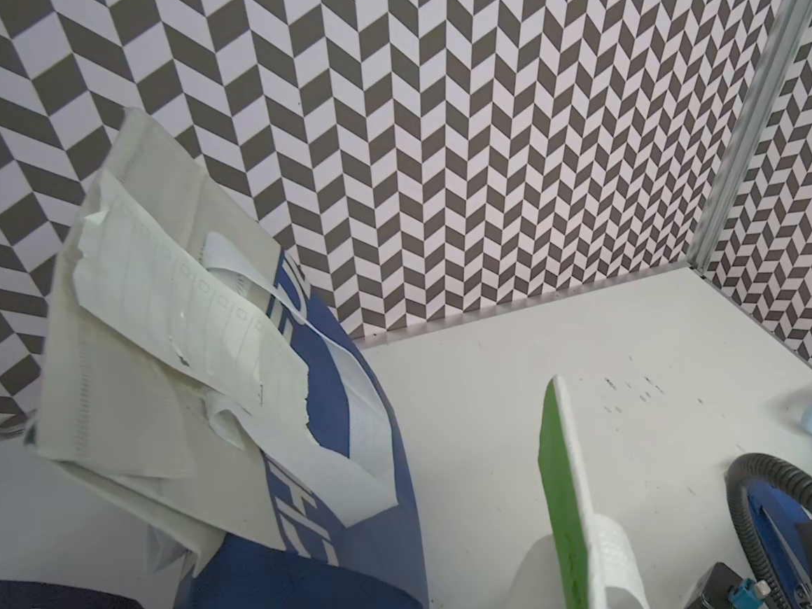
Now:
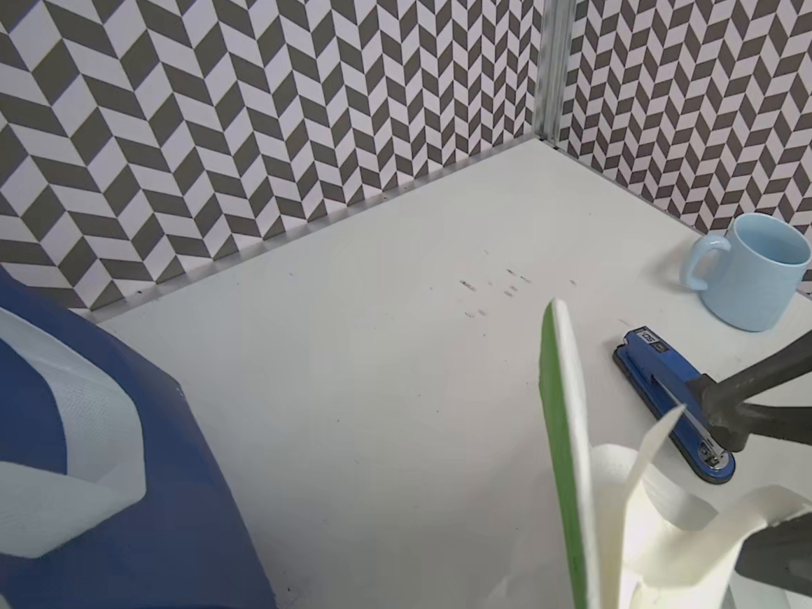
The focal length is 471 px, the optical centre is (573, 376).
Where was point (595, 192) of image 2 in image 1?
[731, 324]
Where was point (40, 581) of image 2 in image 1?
[345, 544]
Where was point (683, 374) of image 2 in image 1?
[792, 514]
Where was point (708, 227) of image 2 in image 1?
out of view
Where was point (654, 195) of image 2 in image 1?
[786, 335]
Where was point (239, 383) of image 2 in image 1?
[422, 422]
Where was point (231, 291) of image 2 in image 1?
[429, 347]
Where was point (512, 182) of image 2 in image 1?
[657, 299]
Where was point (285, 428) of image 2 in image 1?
[448, 467]
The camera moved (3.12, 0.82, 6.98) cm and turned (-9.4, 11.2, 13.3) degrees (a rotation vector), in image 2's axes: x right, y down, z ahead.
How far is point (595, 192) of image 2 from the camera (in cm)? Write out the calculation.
In image 1: (731, 324)
Lens distortion: small, but non-square pixels can throw off triangulation
Depth ≈ 67.1 cm
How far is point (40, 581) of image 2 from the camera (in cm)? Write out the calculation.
In image 1: (345, 544)
Lens distortion: small, but non-square pixels can throw off triangulation
Depth ≈ 14.7 cm
